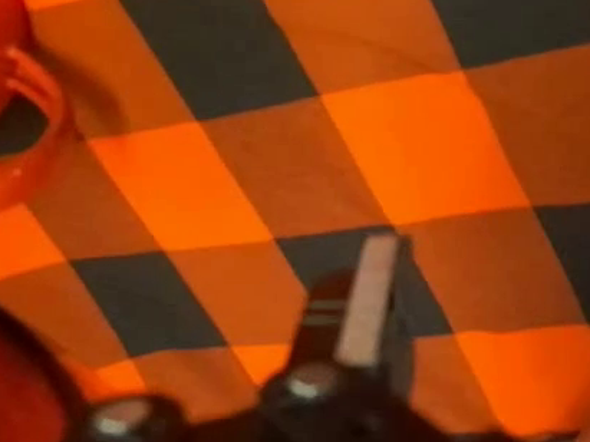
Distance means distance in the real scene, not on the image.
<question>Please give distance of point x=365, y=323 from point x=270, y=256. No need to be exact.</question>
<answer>It comes to 0.17 metres.</answer>
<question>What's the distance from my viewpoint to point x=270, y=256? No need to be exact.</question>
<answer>0.30 metres from the camera.</answer>
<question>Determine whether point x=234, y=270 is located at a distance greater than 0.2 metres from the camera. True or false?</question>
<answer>true</answer>
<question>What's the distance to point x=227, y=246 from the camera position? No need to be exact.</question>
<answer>The camera is 0.31 metres from point x=227, y=246.</answer>
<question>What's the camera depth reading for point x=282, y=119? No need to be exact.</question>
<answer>0.27 metres from the camera.</answer>
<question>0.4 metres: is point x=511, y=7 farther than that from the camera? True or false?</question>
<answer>false</answer>
